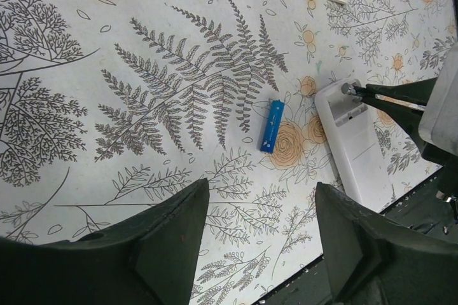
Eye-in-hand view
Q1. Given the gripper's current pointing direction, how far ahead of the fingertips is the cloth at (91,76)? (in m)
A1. 0.06 metres

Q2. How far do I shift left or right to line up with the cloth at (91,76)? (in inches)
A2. left by 4 inches

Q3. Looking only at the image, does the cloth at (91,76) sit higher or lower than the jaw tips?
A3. higher

